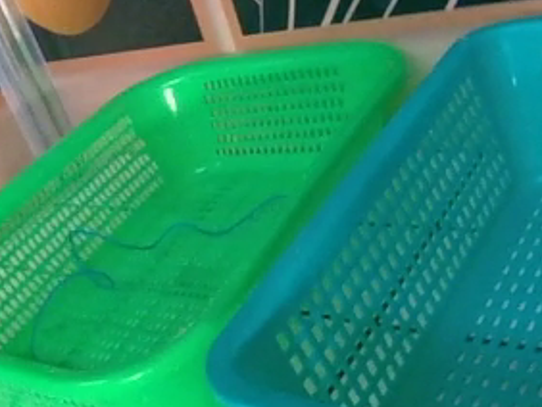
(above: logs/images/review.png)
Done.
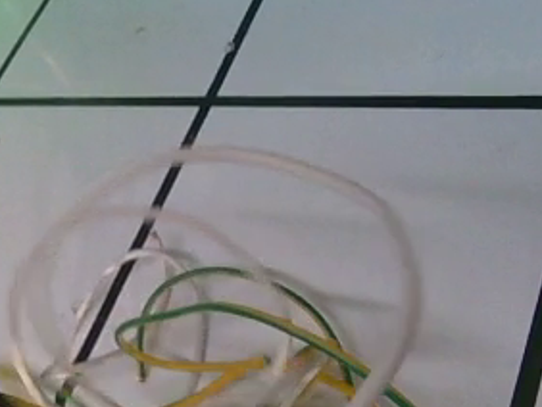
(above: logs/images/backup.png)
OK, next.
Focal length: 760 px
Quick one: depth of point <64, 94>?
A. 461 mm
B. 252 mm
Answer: B
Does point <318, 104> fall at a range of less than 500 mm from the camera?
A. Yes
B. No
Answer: A
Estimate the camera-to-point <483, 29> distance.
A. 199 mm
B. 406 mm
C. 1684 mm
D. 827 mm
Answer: A
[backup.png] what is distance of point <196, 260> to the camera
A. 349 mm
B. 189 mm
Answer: B
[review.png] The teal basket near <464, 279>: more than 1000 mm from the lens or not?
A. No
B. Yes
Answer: A
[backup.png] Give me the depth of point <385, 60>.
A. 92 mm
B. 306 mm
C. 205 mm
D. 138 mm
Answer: C
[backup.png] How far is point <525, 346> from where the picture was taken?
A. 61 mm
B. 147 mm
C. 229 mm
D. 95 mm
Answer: B
